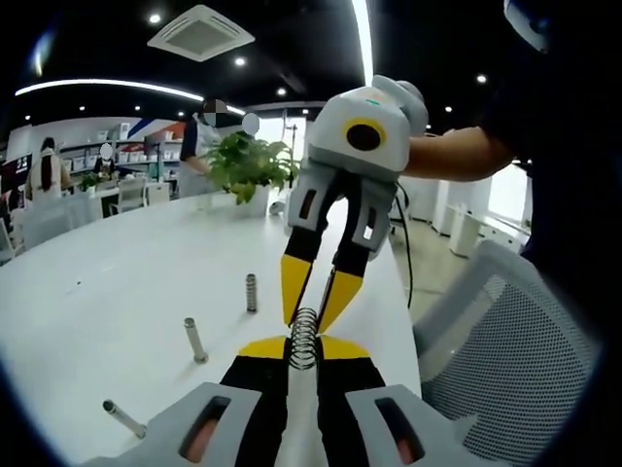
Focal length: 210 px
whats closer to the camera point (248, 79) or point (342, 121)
point (342, 121)
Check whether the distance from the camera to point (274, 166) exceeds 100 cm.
no
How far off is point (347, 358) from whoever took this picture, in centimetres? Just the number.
8
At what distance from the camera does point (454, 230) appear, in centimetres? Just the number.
332
